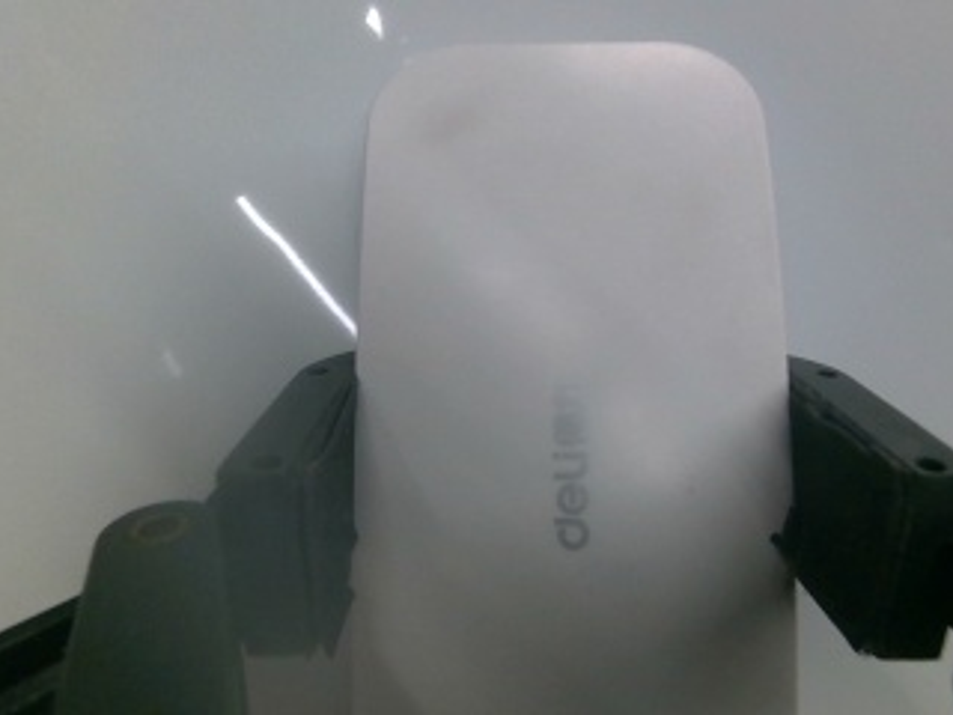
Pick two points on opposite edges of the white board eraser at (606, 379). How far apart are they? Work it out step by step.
True size ≈ 5.8 cm
Endpoints: (361, 379), (784, 379)
Apparent size = 784 - 361 = 423 px
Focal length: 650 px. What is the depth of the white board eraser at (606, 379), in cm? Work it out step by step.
Distance from the camera = focal length × true size / apparent size = 650 × 5.8 / 423 = 8.9 cm
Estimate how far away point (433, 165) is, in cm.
9.3
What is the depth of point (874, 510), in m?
0.072
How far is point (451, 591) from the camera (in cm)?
8.6
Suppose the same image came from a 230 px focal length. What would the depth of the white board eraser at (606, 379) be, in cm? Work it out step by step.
Distance from the camera = focal length × true size / apparent size = 230 × 5.8 / 423 = 3.2 cm
